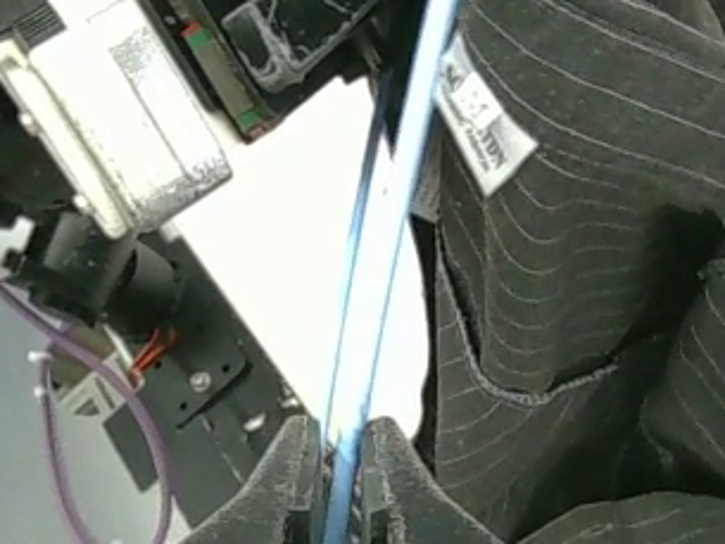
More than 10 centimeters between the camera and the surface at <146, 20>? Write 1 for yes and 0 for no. 1
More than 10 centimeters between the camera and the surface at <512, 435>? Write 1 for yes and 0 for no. 1
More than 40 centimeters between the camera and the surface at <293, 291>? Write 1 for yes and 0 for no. 1
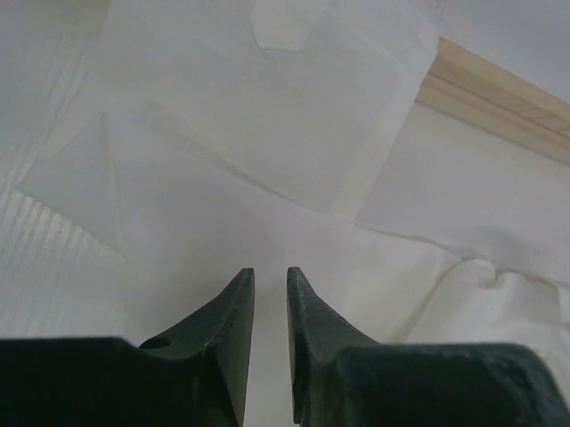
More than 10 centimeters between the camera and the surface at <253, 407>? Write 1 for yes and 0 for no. 1
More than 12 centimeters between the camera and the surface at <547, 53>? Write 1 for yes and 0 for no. 1
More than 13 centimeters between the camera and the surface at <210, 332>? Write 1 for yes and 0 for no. 0
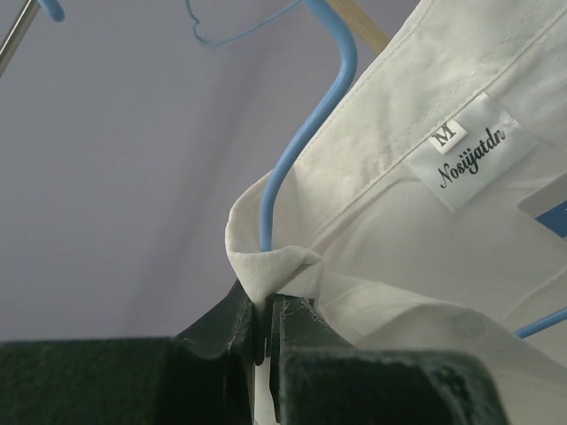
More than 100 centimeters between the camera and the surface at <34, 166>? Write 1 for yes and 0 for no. 0
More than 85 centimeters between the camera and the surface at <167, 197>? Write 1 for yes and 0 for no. 0
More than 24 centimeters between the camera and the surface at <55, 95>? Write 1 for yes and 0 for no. 1
